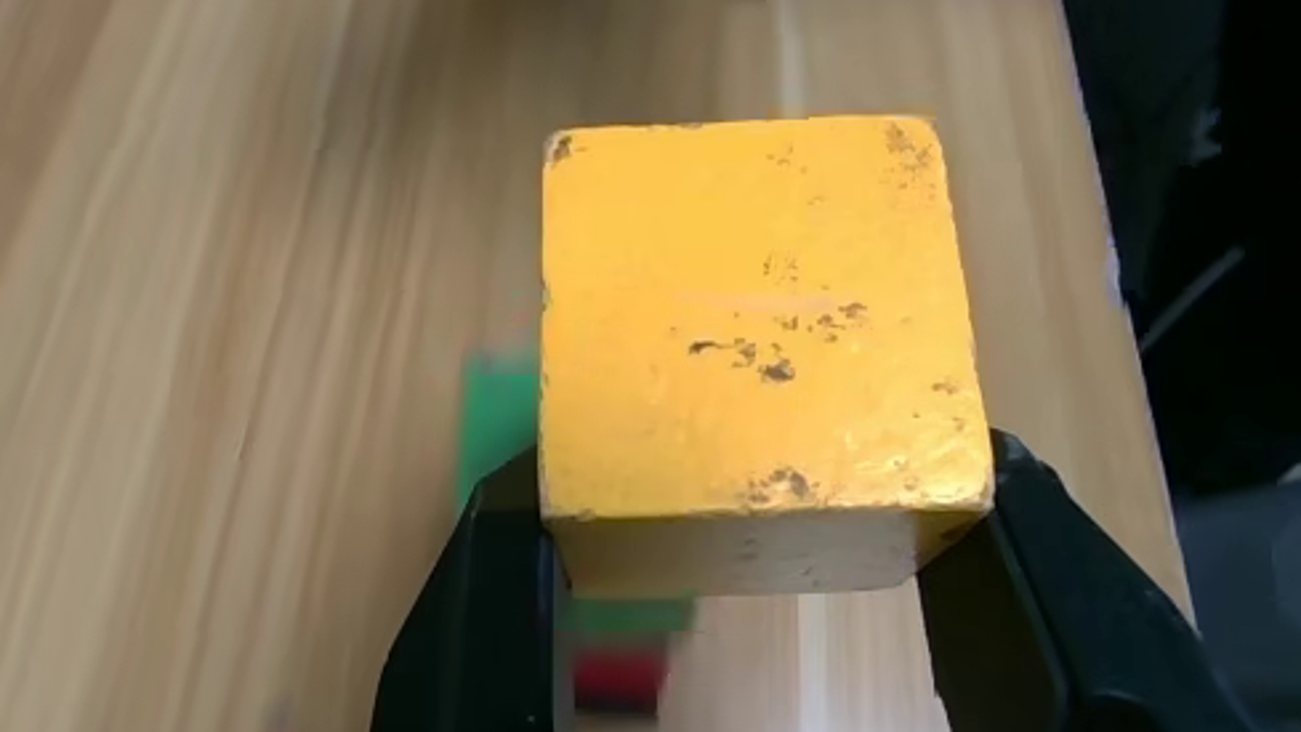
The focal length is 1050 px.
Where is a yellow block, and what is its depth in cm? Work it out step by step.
Location: (756, 350)
Opposite edges: (539, 368), (975, 346)
Size in pixels = √((975 - 539)² + (368 - 346)²) = 437 px
Physical size ≈ 4.1 cm
Depth = focal length × physical size / size in pixels = 1050 × 4.1 / 437 = 9.9 cm
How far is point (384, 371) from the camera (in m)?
0.270
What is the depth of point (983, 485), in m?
0.094
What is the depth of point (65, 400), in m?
0.264
